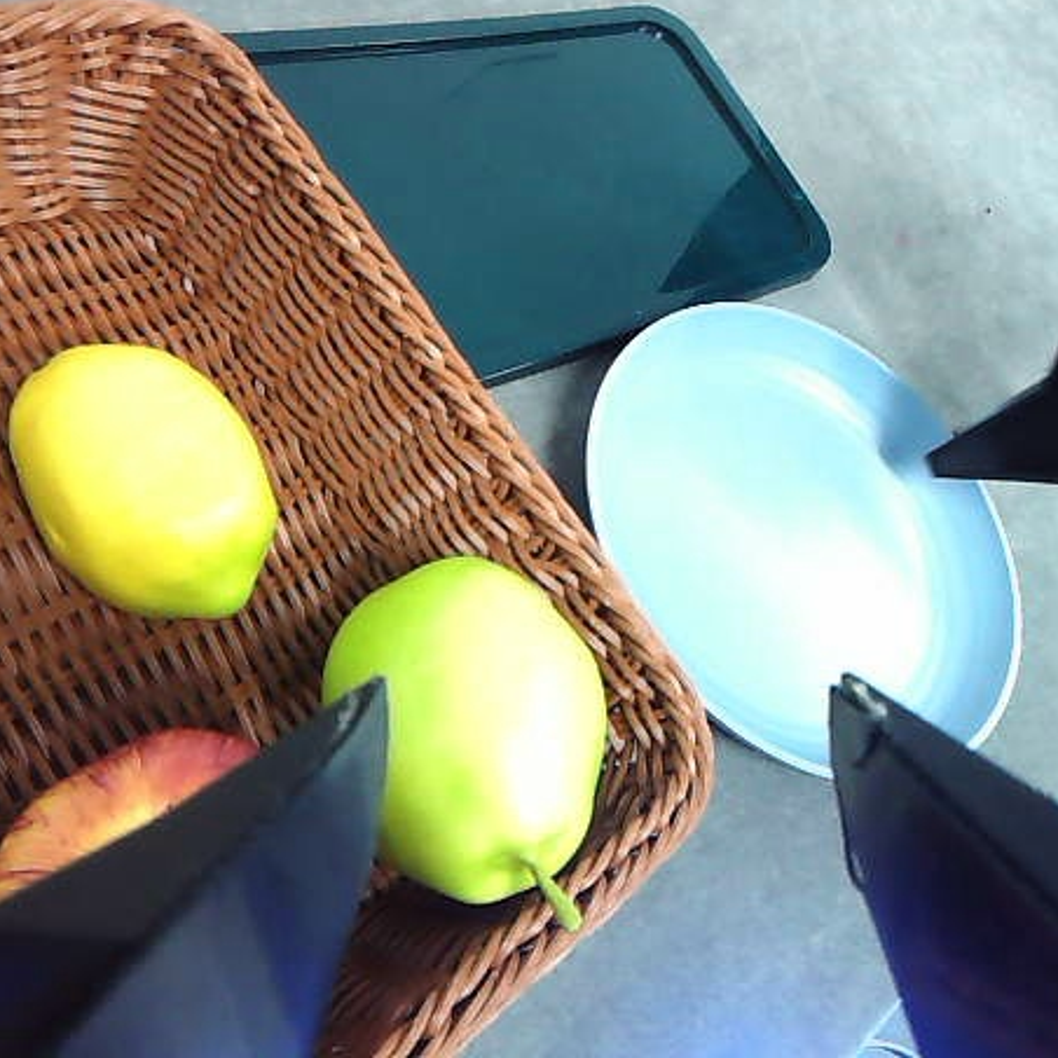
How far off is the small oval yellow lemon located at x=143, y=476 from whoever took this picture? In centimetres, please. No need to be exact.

26

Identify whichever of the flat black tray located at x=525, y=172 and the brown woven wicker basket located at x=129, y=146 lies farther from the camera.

flat black tray

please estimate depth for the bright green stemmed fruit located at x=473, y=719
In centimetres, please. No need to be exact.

25

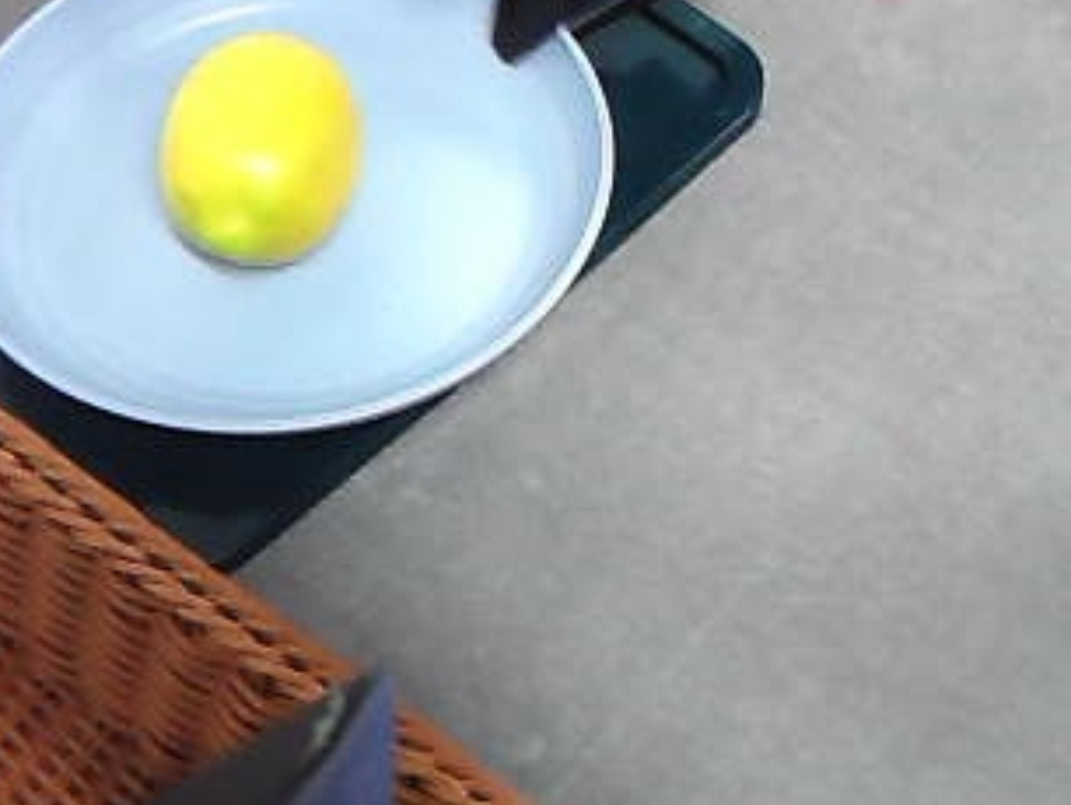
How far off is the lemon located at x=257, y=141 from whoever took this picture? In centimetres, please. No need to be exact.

47

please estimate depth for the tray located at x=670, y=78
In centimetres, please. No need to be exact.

56

